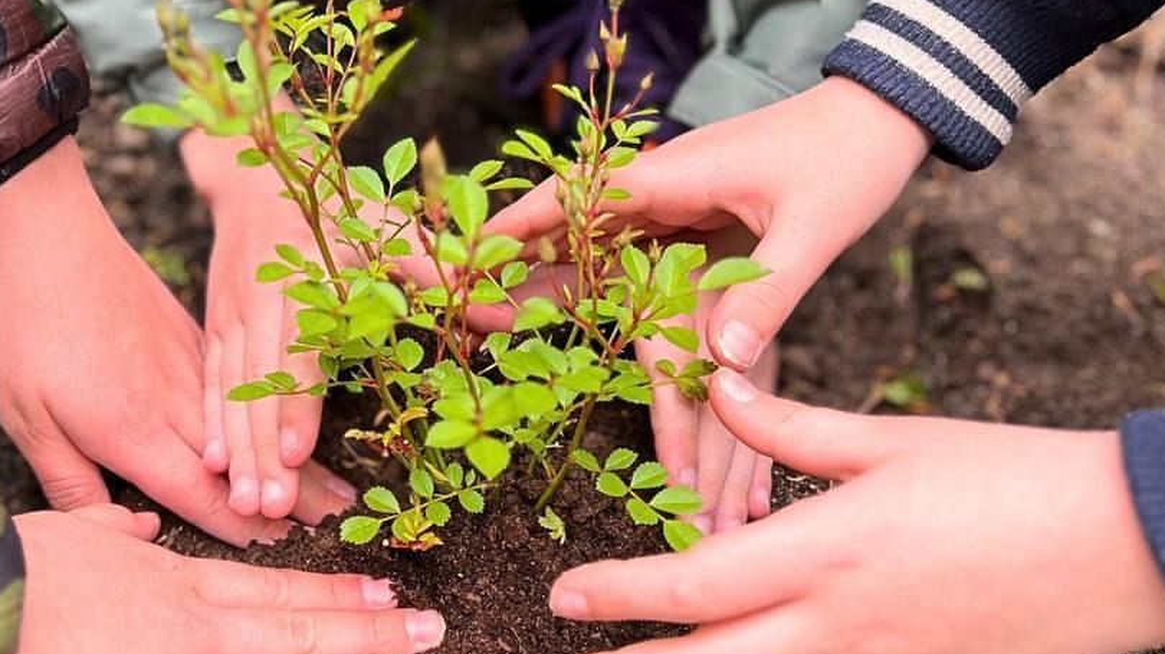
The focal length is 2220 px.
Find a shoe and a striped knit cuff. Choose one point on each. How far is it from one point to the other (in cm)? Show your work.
Shoe: at (577, 38), depth ≈ 103.7 cm
Striped knit cuff: at (970, 26), depth ≈ 79.3 cm
Offset in the image plane ≈ 12.6 cm
Depth offset = 103.7 − 79.3 = 24.4 cm
Total distance = √(offset in the image plane² + depth offset²) = √(12.6² + 24.4²) = 27.5 cm
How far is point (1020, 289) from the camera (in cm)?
100.6
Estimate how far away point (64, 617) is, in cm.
70.4
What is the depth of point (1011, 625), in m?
0.668
